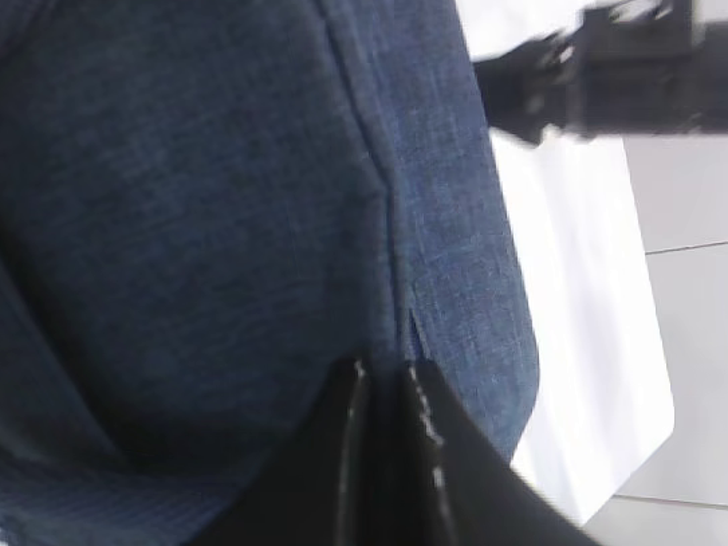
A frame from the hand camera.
Need depth of the point at (x=78, y=141) from the camera. Answer in a sentence.
=> It's roughly 4.2 inches from the lens.
Quick one: depth of the point at (x=189, y=340)? Tell me briefly.
=> About 4.5 inches from the camera.
Estimate the real-world distance between the point at (x=274, y=191) and the point at (x=189, y=340). Answer in a sentence.
=> I get 1.2 inches.
